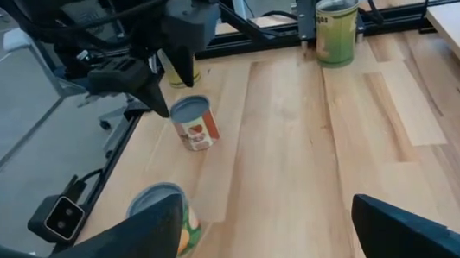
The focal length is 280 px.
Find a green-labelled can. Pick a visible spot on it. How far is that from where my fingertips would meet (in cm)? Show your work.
Where the fingertips would meet: pixel (271, 204), depth ≈ 10.9 cm
Green-labelled can: pixel (335, 34), depth ≈ 46.2 cm
Forward = object depth - fingertip depth = 46.2 - 10.9 = 35.3 cm
Right of the fingertips ≈ 13.9 cm
Down from the fingertips ≈ -22.1 cm
Straight-line distance = √(forward² + right² + down²) = √(35.3² + 13.9² + (-22.1)²) = 43.9 cm
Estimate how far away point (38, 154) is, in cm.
193.3
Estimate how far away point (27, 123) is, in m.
2.252
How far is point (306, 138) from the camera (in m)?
0.401
